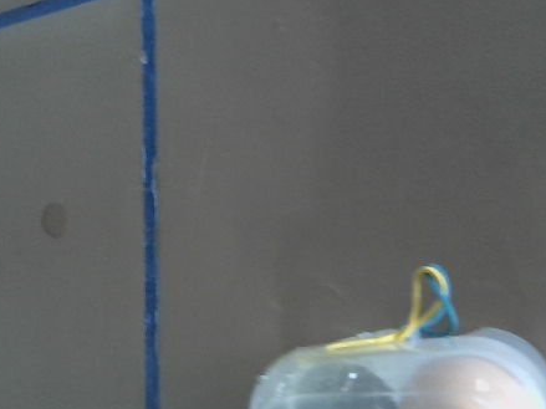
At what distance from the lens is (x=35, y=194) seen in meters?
0.361

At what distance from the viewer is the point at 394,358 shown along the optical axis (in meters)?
0.210

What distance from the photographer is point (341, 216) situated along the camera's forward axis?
0.258 m

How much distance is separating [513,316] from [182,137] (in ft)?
0.592

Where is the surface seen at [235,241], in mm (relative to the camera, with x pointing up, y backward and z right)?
(-19, -286, -19)

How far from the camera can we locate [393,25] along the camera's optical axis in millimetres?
249

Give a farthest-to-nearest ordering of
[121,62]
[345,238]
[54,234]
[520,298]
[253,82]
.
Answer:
[54,234]
[121,62]
[253,82]
[345,238]
[520,298]

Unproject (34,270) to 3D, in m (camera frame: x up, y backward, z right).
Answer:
(-0.042, -0.360, -0.151)

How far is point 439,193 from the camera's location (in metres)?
0.237

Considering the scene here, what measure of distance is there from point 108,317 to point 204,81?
0.474 ft

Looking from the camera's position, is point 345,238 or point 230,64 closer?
point 345,238

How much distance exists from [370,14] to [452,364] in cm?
15.1

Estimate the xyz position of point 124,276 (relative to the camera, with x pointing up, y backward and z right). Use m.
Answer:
(-0.041, -0.322, -0.084)

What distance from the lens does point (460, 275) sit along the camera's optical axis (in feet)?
0.760

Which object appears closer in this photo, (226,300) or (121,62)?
(226,300)

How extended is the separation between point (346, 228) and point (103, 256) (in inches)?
5.95

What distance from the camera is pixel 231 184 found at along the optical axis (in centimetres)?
28.7

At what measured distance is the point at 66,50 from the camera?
35.0 cm

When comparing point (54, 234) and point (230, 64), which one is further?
point (54, 234)

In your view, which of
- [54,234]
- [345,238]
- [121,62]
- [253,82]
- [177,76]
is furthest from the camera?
[54,234]

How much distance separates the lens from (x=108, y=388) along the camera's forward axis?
0.326 meters

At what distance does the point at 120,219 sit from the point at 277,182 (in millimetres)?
104

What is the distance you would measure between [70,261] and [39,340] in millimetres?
58
